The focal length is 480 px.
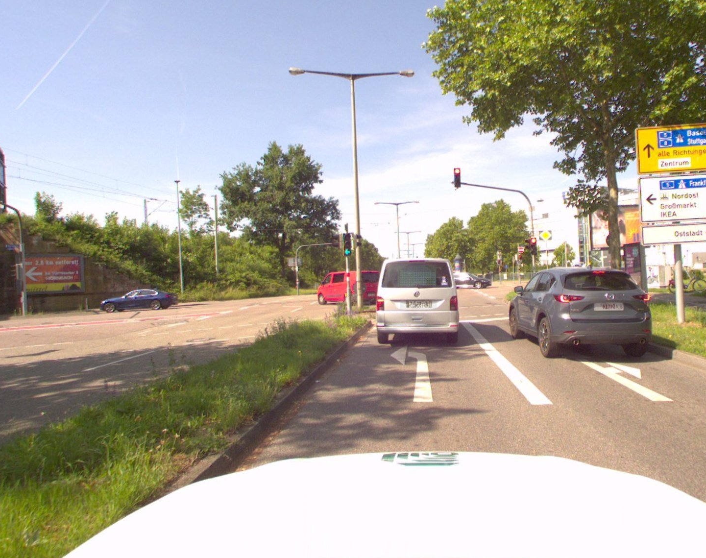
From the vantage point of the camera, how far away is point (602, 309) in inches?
292

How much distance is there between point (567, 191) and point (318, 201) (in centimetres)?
5641

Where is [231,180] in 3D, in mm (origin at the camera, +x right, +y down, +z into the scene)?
(-16657, -13842, 69898)

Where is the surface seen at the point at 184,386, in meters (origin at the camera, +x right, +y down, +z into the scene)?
(-1.99, 1.29, 6.12)

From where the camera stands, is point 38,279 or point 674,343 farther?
point 38,279

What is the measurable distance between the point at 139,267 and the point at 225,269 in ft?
31.8

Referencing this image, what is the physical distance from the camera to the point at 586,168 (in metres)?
18.0

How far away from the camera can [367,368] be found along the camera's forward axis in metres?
7.97

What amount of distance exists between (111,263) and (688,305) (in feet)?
129

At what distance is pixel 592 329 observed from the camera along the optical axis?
7.53 m

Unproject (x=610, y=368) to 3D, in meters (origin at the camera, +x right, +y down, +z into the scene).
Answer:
(4.11, 1.41, 7.09)

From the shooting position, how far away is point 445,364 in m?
8.03

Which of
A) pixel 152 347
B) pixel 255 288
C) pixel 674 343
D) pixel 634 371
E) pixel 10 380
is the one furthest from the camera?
pixel 255 288

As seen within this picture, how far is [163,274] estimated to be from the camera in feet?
143

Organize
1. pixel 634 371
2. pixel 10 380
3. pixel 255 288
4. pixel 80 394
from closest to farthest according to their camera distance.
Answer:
1. pixel 634 371
2. pixel 80 394
3. pixel 10 380
4. pixel 255 288

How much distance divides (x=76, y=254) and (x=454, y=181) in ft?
102

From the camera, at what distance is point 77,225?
140 ft

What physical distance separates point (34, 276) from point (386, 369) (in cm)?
3755

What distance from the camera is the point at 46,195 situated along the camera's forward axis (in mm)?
41585

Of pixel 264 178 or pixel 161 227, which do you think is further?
pixel 264 178

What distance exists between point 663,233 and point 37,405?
12.8m

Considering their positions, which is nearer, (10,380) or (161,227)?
(10,380)

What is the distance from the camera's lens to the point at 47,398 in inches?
300
